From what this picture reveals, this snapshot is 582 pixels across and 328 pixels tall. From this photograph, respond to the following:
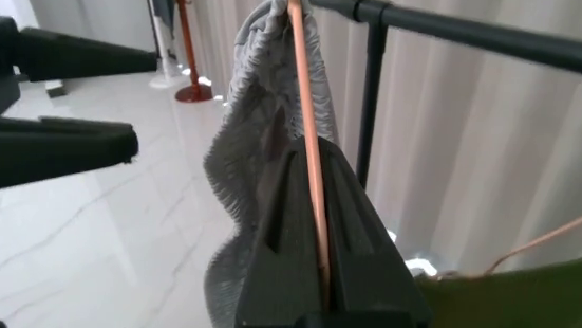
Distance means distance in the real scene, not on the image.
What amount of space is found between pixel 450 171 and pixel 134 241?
1448 mm

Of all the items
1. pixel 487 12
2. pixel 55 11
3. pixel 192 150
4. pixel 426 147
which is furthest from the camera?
pixel 55 11

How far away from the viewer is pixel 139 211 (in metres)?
1.831

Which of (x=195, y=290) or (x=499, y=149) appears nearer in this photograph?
(x=499, y=149)

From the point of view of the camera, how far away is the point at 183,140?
8.104ft

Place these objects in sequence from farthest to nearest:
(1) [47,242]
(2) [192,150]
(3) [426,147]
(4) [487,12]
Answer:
(2) [192,150]
(1) [47,242]
(3) [426,147]
(4) [487,12]

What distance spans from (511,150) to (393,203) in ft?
2.096

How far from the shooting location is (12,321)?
128.1cm

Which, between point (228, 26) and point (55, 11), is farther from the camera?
point (55, 11)

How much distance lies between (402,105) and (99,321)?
1.448 metres

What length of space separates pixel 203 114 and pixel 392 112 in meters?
1.809

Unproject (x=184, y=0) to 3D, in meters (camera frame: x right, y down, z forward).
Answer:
(-0.921, -1.407, 2.853)

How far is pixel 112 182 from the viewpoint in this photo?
2.049 m

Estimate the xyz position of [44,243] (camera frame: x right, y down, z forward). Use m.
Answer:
(-1.217, 0.394, 1.634)

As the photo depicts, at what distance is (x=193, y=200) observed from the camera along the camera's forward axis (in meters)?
1.902

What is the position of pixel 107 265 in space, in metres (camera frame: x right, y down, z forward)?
(-0.835, 0.457, 1.517)

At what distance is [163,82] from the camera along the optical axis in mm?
3477

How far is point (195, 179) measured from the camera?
6.772 feet

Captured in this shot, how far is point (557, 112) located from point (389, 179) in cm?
75.5

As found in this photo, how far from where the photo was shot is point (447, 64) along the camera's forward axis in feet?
3.609

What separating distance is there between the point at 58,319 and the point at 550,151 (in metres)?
1.784

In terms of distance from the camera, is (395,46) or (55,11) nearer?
(395,46)

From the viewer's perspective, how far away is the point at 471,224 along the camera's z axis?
1.279 m
